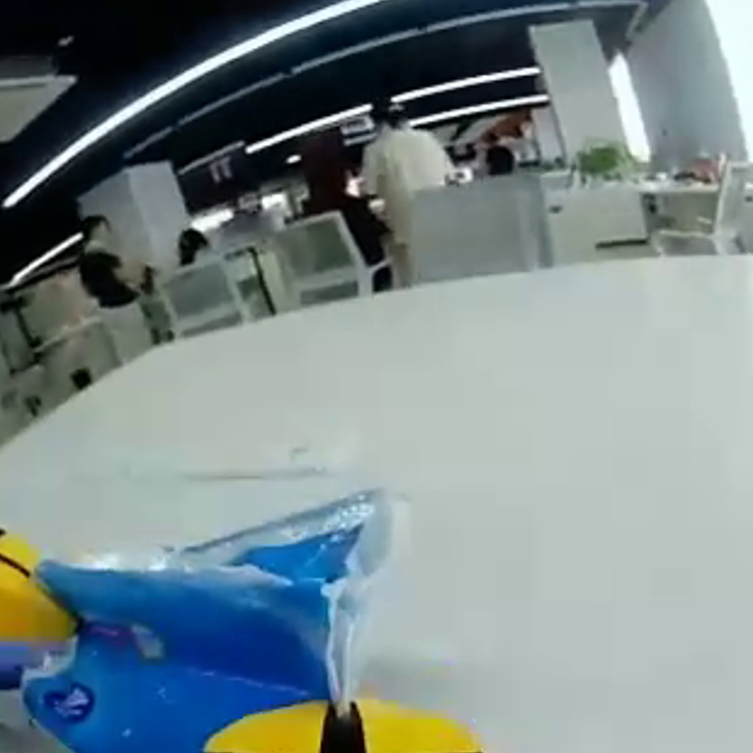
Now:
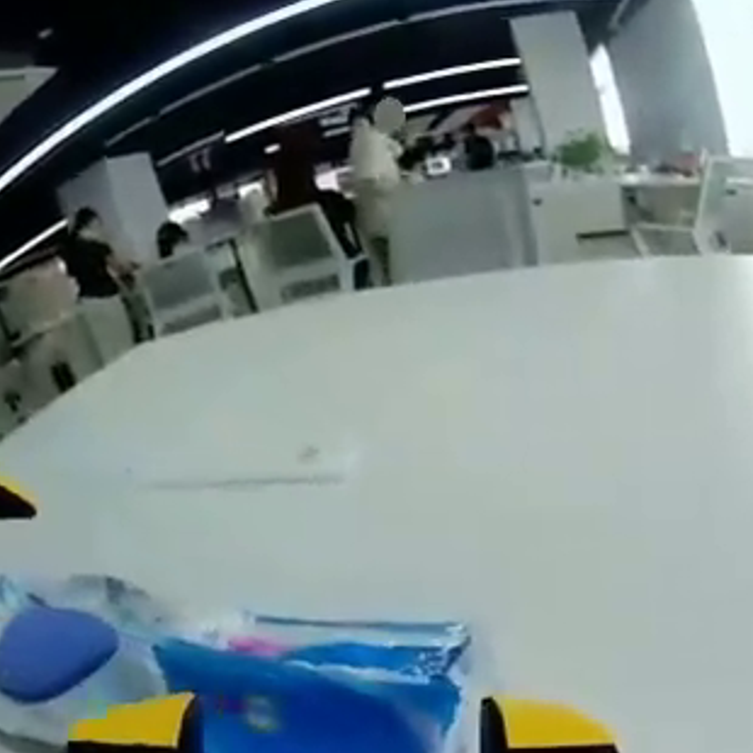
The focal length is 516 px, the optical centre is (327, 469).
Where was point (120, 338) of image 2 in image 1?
[139, 344]
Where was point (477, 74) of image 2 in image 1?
[497, 83]
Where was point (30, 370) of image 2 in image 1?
[51, 375]
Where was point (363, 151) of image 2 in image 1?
[383, 160]
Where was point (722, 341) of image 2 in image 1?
[737, 335]
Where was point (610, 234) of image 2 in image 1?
[630, 243]
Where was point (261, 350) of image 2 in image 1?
[271, 352]
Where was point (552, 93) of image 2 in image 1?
[572, 102]
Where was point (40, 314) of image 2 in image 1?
[62, 320]
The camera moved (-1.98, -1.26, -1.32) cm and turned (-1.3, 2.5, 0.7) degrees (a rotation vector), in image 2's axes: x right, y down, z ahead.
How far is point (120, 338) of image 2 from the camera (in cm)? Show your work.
Same point in image 1: (139, 344)
Lens distortion: too large to triangulate
Depth ≈ 342.9 cm
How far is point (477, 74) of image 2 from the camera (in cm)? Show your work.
Same point in image 1: (497, 83)
Lens distortion: too large to triangulate
Depth ≈ 414.1 cm
